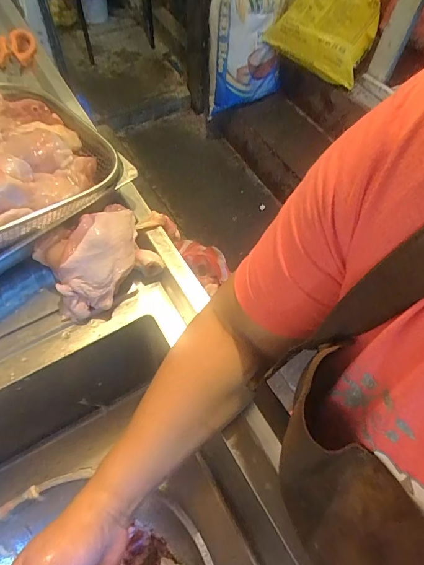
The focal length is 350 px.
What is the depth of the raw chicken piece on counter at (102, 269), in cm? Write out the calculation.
Endpoints: (61, 313), (158, 256)
Real size: about 13.5 cm
Apparent size = sqrt((158 - 61)^2 + (313 - 256)^2) = 113 px
Distance = focal length * real size / apparent size = 350 * 13.5 / 113 = 41.8 cm
